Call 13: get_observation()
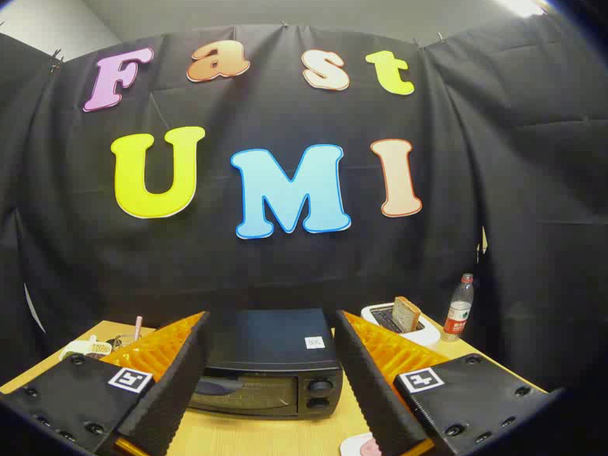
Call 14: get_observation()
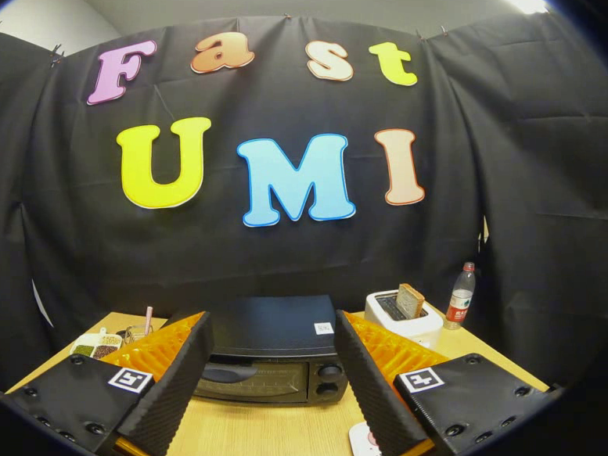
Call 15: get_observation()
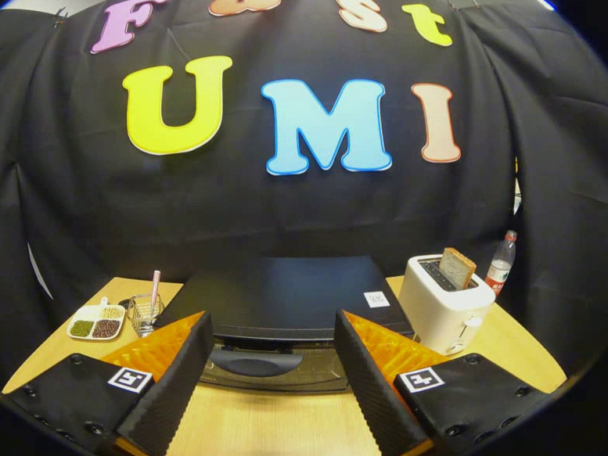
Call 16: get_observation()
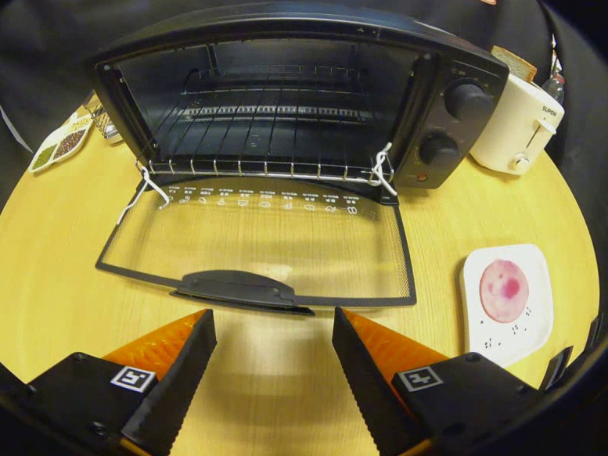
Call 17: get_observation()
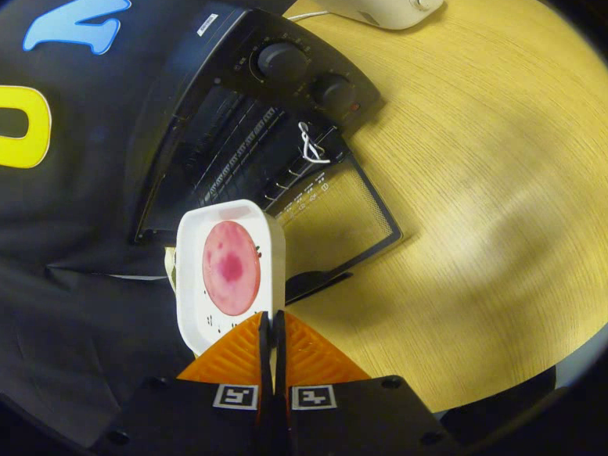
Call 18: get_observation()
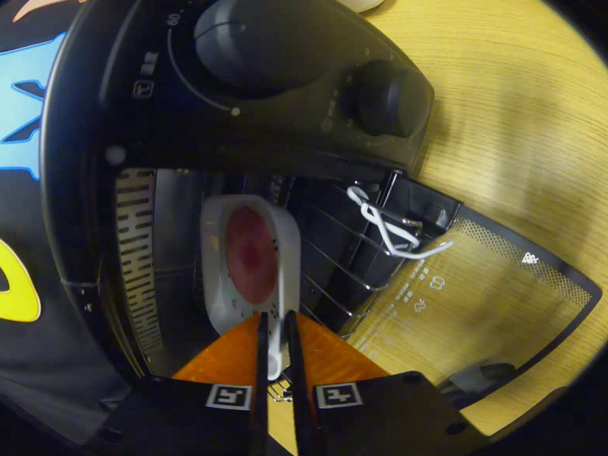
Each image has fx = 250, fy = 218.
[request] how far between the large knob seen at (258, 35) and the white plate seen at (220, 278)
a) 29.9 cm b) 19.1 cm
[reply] b)
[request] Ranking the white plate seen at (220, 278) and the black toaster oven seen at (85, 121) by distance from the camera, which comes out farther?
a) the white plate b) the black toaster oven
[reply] a)
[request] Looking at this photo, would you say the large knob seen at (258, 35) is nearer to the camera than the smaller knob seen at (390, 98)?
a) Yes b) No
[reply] a)
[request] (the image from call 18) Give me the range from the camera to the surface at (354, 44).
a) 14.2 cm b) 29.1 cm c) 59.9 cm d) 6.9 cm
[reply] d)
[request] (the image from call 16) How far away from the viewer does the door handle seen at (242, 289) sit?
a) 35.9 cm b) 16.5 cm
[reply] b)
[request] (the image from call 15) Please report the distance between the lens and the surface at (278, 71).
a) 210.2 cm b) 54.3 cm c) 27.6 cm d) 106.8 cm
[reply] b)
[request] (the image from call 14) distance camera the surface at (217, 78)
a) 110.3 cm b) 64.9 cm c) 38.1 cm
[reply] b)
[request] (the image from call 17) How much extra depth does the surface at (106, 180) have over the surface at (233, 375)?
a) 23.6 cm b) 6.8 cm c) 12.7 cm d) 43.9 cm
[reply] d)
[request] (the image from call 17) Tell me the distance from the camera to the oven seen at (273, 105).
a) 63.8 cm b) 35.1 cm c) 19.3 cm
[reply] c)
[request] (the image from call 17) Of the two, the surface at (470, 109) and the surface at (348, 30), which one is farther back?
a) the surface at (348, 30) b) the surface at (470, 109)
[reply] a)
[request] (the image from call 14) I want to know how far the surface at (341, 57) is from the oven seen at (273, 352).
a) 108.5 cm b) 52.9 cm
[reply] a)
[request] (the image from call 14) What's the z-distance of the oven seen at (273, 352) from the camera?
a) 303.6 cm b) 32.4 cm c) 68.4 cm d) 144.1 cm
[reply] b)
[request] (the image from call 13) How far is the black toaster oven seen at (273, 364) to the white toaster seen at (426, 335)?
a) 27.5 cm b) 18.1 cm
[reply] a)
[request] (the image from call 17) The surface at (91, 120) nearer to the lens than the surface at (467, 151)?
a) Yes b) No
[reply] b)
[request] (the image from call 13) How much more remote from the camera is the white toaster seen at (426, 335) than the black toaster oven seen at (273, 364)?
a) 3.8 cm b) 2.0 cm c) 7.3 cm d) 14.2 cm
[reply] c)
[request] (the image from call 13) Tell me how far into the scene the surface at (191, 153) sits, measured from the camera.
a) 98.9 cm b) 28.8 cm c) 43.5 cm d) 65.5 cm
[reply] d)
